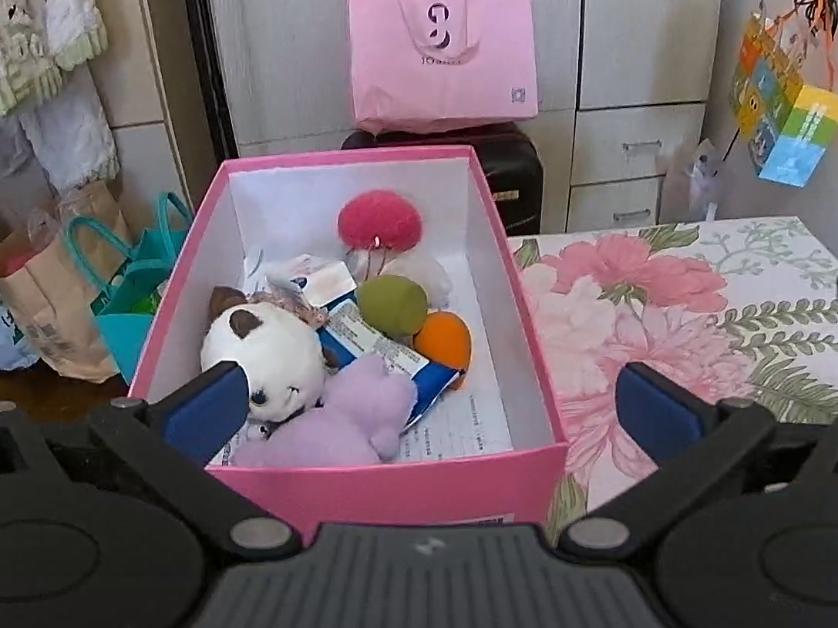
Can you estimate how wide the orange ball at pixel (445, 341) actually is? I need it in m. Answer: 0.038 meters or so.
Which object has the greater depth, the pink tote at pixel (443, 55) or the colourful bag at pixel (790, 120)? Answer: The pink tote is farther.
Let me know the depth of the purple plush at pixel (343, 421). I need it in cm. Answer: 31.2 centimeters or so.
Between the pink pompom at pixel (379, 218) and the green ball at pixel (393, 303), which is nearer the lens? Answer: Closer: the green ball
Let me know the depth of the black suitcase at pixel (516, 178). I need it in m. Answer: 0.970 meters from the camera.
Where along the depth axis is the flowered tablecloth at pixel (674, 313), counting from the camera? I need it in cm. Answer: About 44.6 centimeters.
